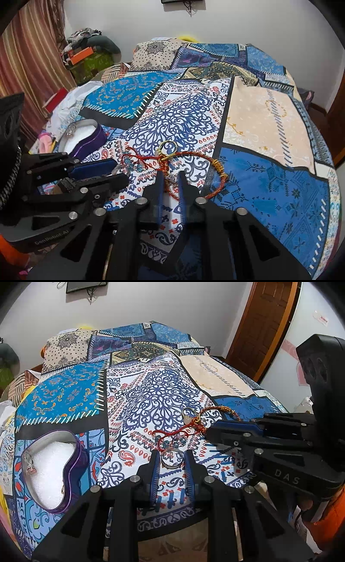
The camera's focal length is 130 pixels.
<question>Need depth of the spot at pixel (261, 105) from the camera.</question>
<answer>roughly 20.0 centimeters</answer>
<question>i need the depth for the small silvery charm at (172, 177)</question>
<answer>roughly 12.5 centimeters</answer>
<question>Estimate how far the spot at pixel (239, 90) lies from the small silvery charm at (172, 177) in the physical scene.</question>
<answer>roughly 20.5 centimeters</answer>
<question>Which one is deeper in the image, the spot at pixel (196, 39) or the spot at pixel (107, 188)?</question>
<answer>the spot at pixel (196, 39)</answer>
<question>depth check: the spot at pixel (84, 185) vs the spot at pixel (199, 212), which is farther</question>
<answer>the spot at pixel (84, 185)</answer>
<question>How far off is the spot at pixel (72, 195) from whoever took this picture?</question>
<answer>roughly 8.0 centimeters</answer>
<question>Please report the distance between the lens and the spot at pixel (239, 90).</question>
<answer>roughly 21.1 centimeters</answer>
